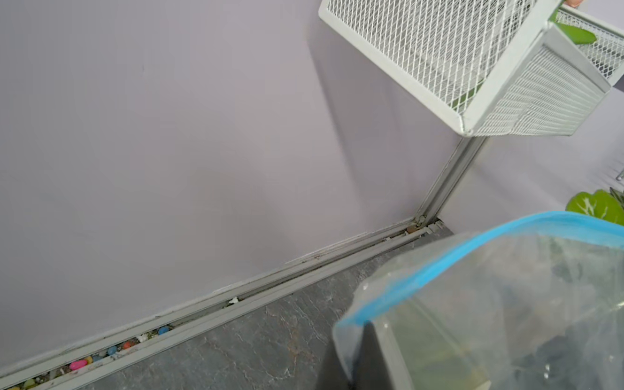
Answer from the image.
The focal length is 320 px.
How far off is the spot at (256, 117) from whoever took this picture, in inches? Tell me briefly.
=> Seen from the camera, the spot at (256, 117) lies at a depth of 12 in.
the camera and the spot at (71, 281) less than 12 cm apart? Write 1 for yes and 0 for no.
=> 0
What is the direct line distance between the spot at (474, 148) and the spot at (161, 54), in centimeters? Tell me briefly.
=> The straight-line distance between the spot at (474, 148) and the spot at (161, 54) is 54 cm.
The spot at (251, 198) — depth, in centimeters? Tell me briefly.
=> Measured from the camera, the spot at (251, 198) is 37 cm away.
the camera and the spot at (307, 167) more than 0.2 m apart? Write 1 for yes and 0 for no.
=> 1
